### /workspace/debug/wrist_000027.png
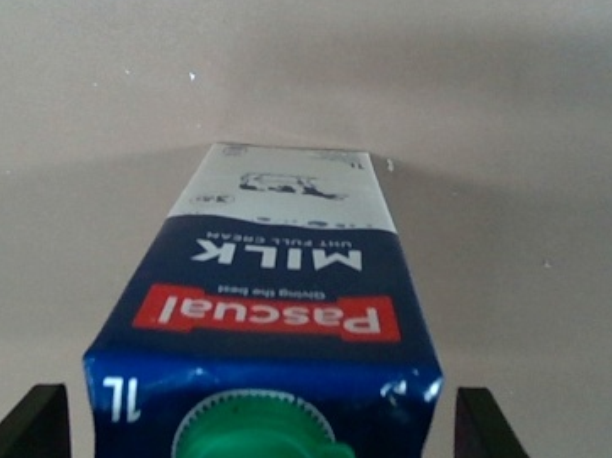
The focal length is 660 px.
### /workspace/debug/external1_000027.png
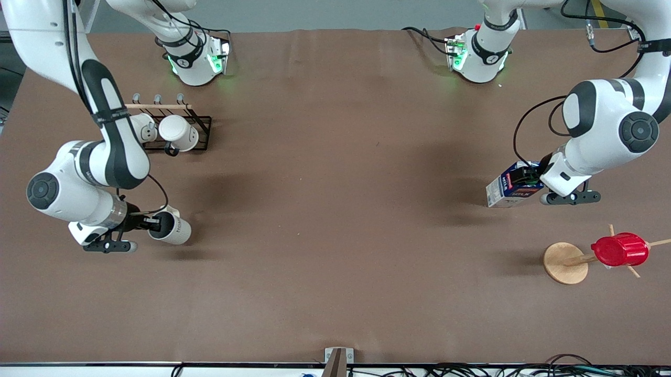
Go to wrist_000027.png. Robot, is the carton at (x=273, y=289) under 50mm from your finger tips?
Yes.
